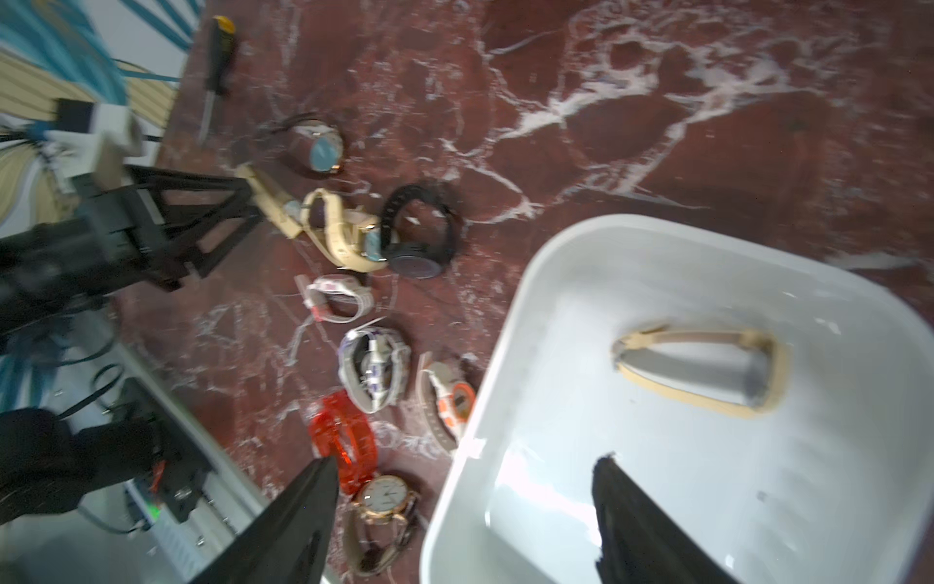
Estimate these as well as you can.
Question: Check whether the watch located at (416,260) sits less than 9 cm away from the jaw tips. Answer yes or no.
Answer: no

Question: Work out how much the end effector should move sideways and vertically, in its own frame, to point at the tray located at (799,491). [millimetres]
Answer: The gripper should go 176 mm to the right and 76 mm down.

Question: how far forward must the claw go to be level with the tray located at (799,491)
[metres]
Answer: 0.047 m in the pointing direction.

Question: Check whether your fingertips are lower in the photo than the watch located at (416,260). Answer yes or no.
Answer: Yes.

